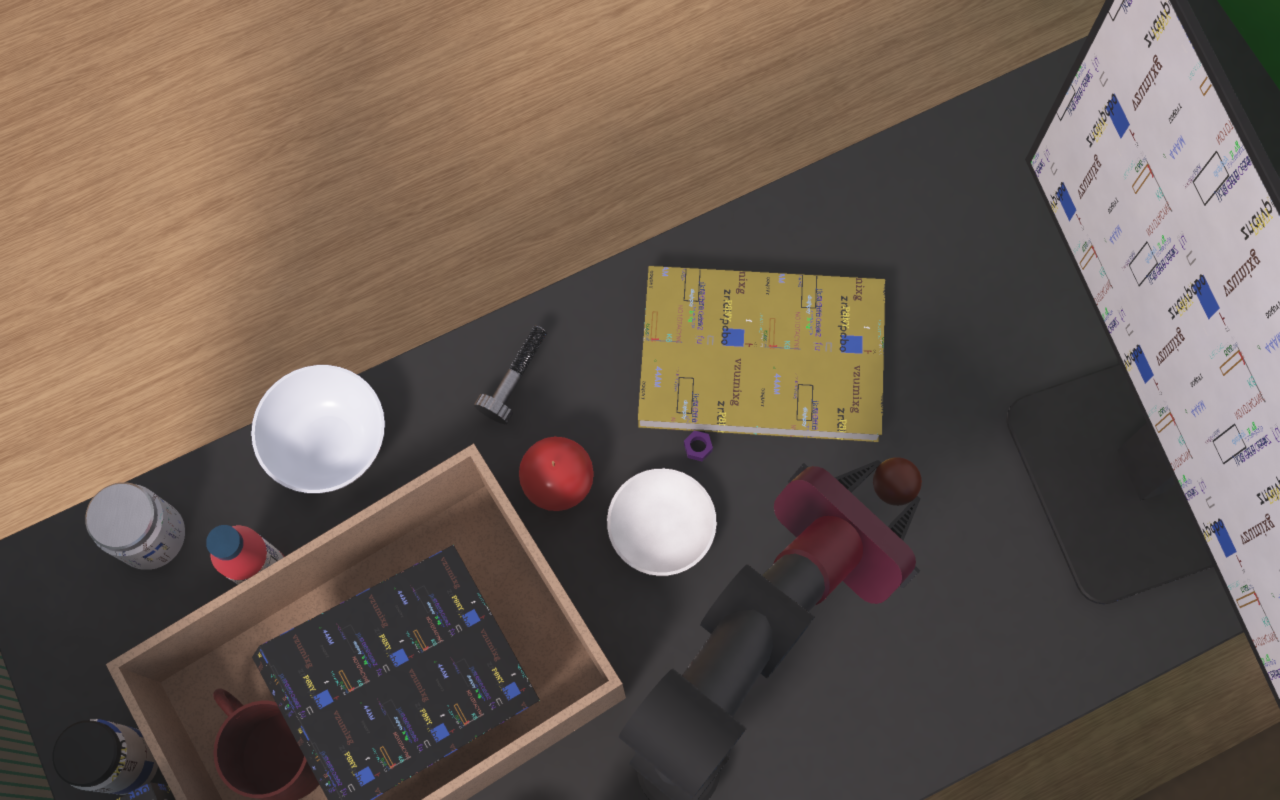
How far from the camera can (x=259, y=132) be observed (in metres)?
2.577

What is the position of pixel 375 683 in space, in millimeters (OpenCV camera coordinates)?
(-231, 248, 1327)

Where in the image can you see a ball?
(897, 481)

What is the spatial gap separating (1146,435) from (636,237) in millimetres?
1224

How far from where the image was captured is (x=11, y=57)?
2.628m

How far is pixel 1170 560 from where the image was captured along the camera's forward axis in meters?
1.473

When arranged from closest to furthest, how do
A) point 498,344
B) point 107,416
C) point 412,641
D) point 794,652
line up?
1. point 412,641
2. point 794,652
3. point 498,344
4. point 107,416

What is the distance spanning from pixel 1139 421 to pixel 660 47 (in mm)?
1346

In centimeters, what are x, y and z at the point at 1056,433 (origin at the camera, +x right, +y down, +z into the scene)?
(41.5, 3.3, 151.3)

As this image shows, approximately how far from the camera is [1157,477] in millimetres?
1431

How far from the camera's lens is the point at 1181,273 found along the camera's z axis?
1.223 metres

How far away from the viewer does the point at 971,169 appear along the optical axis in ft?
5.280

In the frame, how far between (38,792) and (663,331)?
2.675ft

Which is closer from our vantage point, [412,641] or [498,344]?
[412,641]

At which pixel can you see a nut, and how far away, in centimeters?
(701,437), 151.6 centimeters

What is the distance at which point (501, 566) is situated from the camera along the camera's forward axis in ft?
4.889

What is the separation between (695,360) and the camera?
5.000ft

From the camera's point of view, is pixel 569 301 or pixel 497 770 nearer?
pixel 497 770

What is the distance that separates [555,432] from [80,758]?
533 mm
